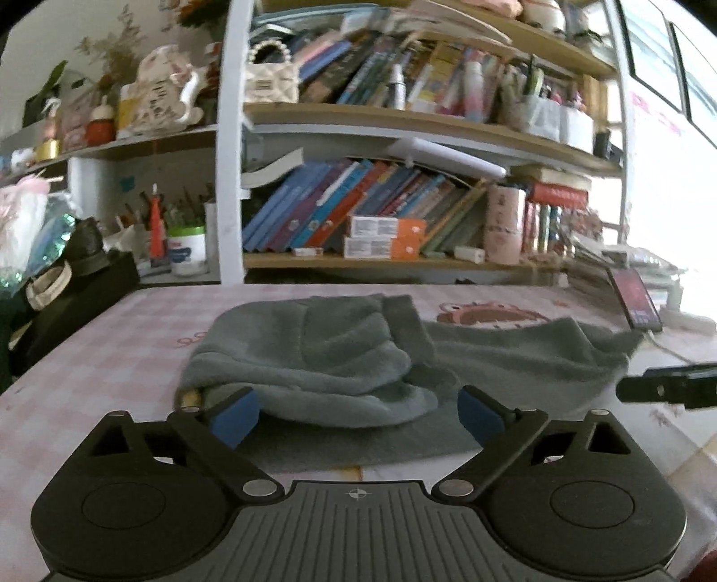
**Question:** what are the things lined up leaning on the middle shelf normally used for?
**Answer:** they're books, so they're used for reading and learning.

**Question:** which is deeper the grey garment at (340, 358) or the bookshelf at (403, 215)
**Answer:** The bookshelf

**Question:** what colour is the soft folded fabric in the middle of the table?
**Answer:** dark grey

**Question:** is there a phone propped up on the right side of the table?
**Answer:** yes, there is

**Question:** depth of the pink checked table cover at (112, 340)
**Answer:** 328 millimetres

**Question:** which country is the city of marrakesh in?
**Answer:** marrakesh is in morocco.

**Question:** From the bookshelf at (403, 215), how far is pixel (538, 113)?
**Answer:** 378 millimetres

